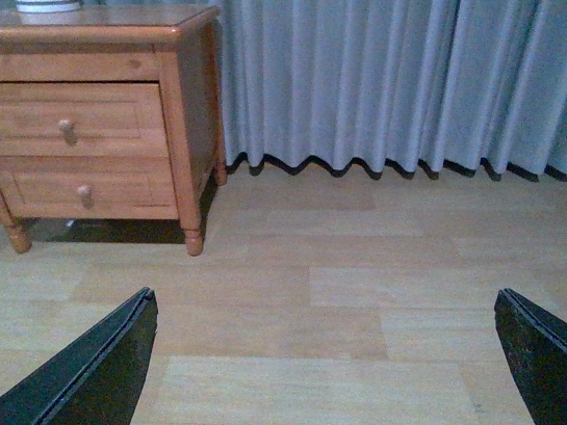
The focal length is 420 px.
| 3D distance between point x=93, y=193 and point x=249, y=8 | 56.0 centimetres. |
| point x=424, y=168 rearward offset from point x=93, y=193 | 54.6 centimetres. |
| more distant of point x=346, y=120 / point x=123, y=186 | Point x=346, y=120. |
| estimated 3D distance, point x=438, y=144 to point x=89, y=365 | 122.7 centimetres. |
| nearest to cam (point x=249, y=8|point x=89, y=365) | Point x=89, y=365. |
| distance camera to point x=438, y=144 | 118.1 centimetres. |
